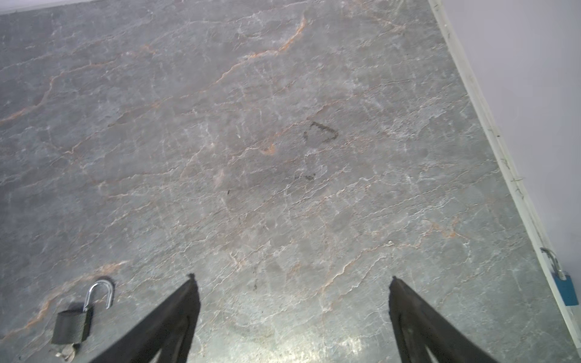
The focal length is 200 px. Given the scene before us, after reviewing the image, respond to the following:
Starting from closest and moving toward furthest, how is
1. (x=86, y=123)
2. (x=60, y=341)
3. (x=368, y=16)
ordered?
(x=60, y=341) → (x=86, y=123) → (x=368, y=16)

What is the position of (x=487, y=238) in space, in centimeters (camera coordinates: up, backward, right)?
(-7.6, -25.9, 24.7)

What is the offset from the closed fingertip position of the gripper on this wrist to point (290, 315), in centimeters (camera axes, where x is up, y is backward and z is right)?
(-10.3, -14.3, -0.3)

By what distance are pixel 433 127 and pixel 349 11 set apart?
22.6 centimetres

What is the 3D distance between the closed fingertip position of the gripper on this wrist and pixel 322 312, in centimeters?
17.9

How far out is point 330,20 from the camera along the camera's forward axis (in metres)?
0.338

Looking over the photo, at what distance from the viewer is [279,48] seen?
324 millimetres

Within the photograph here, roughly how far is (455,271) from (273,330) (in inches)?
9.03

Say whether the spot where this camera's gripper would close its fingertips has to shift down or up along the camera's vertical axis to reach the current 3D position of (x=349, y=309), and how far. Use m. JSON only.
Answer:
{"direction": "down", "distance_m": 0.097}

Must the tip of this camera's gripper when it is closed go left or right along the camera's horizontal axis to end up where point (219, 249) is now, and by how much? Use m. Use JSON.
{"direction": "left", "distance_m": 0.091}

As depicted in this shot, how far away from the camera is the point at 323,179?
27.5cm

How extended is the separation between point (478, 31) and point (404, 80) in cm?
12.3

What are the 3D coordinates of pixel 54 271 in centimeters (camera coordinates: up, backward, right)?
(-11.0, -24.7, -29.1)

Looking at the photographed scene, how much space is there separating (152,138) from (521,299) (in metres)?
0.509

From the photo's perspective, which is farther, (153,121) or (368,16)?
(368,16)

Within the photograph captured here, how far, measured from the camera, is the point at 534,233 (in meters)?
0.262

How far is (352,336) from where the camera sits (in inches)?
9.17

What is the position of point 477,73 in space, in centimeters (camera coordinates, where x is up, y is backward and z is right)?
(14.3, -30.7, 27.8)

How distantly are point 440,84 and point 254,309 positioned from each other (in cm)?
39.3

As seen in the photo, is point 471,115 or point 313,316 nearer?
point 313,316

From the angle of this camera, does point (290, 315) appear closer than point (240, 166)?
Yes

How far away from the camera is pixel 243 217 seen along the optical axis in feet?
0.861

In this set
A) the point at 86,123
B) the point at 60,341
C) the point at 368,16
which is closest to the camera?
the point at 60,341

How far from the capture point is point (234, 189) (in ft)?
0.889

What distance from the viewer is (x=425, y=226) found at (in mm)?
262

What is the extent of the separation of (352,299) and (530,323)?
207 mm

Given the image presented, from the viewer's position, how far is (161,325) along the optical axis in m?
0.074
